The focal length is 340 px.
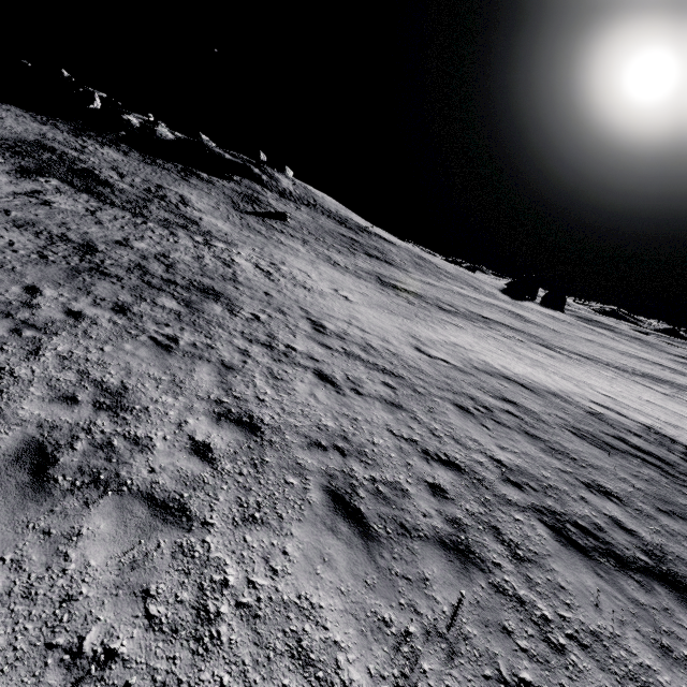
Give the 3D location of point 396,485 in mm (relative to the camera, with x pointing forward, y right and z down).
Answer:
(5949, 920, 2463)

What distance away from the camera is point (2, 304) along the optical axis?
775 cm

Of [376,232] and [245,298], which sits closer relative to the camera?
[245,298]

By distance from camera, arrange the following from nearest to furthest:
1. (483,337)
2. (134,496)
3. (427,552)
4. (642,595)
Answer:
(134,496) → (427,552) → (642,595) → (483,337)

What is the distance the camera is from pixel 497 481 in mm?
6973

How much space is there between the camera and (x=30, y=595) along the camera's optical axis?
305 centimetres

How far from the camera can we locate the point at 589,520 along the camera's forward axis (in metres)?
6.77

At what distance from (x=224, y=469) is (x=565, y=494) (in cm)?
699

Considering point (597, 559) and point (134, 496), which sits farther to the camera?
point (597, 559)

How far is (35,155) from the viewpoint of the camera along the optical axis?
91.9ft

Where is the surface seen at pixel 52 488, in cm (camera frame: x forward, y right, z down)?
(402, -341, 170)

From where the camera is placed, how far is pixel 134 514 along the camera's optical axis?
159 inches

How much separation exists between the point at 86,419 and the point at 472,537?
245 inches

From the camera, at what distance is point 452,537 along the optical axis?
526cm

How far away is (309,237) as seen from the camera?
4047 centimetres

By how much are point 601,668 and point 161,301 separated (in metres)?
12.3

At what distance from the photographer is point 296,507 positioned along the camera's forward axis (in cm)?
490

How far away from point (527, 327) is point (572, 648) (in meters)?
35.0

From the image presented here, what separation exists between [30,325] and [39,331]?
1.01 ft

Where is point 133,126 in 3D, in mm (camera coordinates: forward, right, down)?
(53688, -32800, -33974)

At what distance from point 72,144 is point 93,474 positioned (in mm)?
46460

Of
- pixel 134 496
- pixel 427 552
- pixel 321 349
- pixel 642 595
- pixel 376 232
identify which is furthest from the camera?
pixel 376 232

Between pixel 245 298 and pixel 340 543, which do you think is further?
pixel 245 298
